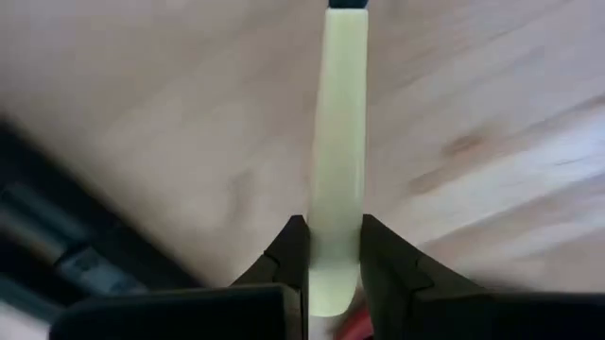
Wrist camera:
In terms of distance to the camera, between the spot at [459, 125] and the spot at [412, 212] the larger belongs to the spot at [412, 212].
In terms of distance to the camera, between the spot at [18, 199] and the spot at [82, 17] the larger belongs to the spot at [18, 199].
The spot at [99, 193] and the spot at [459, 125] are seventeen centimetres apart.
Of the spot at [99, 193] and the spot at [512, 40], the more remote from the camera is the spot at [99, 193].
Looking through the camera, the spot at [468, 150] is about fourteen centimetres away.
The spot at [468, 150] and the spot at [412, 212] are four centimetres apart.
